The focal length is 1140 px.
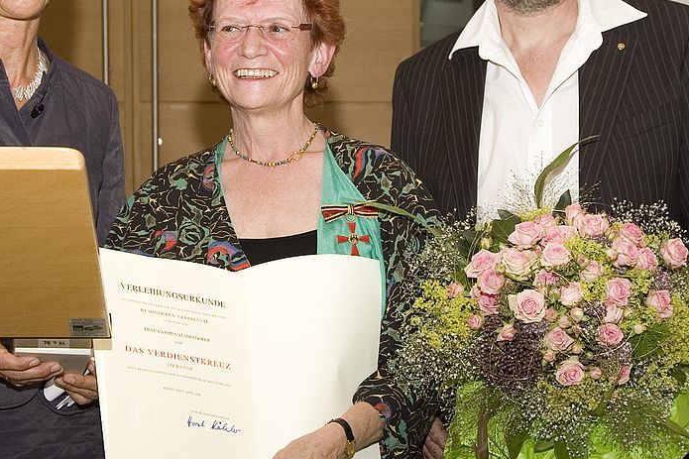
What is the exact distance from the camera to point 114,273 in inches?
66.2

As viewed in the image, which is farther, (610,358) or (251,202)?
(251,202)

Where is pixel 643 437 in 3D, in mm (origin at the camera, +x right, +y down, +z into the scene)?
(455, 317, 1783)

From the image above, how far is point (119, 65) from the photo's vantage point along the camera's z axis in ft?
17.9

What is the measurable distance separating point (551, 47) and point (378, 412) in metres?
0.95

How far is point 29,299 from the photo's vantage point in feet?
4.46

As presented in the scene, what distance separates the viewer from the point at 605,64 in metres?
2.32

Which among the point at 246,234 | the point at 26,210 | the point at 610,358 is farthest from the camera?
the point at 246,234

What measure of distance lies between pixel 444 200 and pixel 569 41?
0.42 meters

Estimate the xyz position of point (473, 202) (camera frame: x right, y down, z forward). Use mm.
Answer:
(260, -54, 2336)

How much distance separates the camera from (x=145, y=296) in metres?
1.69

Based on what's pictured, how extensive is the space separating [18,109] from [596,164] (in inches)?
44.9

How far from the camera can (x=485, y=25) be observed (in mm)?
2485

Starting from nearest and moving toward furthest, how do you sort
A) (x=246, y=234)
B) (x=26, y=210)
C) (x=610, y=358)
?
(x=26, y=210) < (x=610, y=358) < (x=246, y=234)

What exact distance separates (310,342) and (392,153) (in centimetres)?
64

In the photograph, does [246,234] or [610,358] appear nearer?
[610,358]

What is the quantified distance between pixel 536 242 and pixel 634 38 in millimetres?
733

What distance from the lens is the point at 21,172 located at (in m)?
1.15

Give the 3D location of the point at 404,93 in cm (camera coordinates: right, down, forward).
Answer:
(13, -30, 256)

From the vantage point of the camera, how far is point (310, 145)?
2237mm

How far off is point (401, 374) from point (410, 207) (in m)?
0.34

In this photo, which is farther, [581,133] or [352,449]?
[581,133]

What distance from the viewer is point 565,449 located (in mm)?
1805
